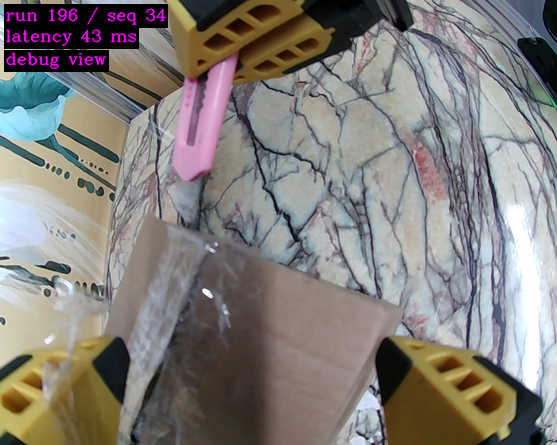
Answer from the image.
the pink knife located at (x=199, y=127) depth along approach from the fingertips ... 66 mm
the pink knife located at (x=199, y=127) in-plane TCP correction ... left by 15 mm; up by 61 mm
